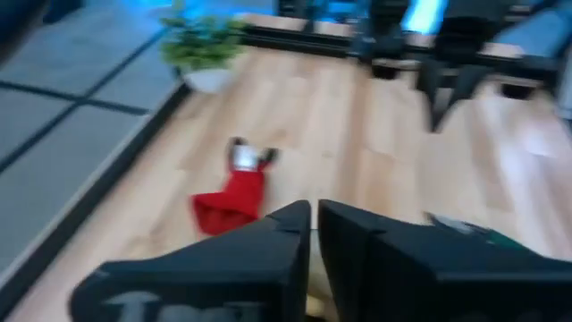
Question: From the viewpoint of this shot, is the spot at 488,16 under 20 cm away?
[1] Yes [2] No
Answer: [2] No

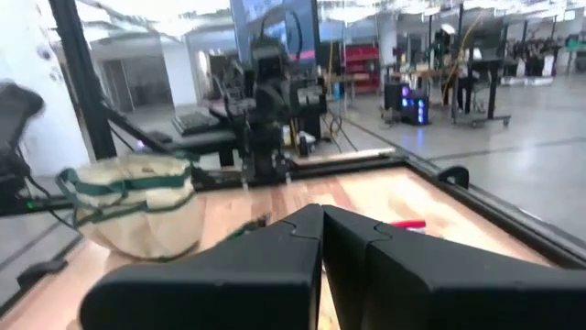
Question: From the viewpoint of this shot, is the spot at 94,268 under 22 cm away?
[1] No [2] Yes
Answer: [1] No

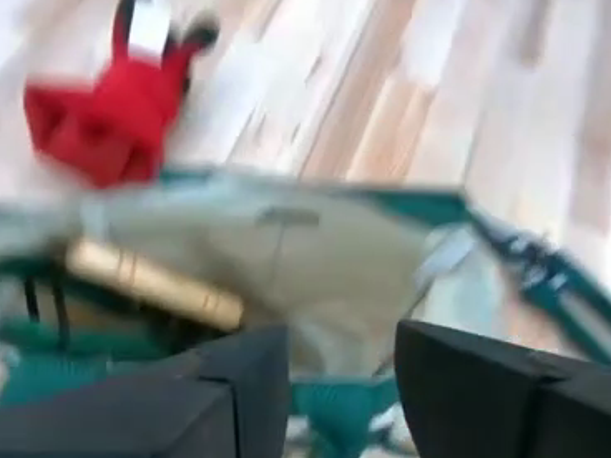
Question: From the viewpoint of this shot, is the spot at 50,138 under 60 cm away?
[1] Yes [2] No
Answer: [1] Yes

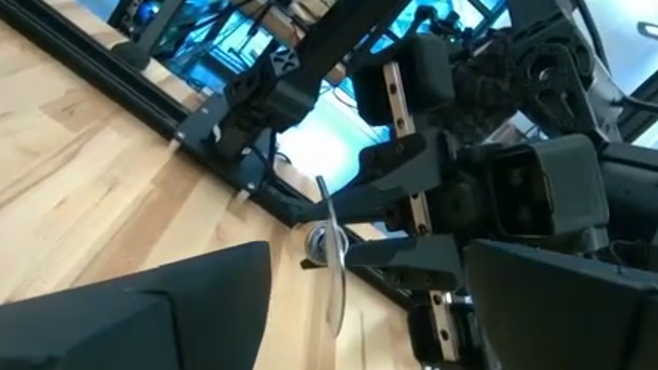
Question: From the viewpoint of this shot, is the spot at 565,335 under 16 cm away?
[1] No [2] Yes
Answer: [2] Yes

